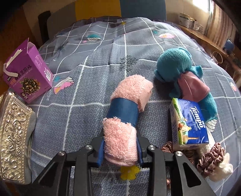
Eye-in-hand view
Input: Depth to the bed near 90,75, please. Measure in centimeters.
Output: 19.1cm, roughly.
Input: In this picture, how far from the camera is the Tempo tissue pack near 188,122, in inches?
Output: Close to 3.6in.
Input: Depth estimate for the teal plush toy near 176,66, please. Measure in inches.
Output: Estimated at 4.9in.
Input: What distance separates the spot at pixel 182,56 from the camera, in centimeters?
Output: About 11.3cm.
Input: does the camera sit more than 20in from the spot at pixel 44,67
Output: no
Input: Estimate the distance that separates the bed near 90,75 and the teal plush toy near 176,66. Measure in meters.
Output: Around 0.174m, point to point.
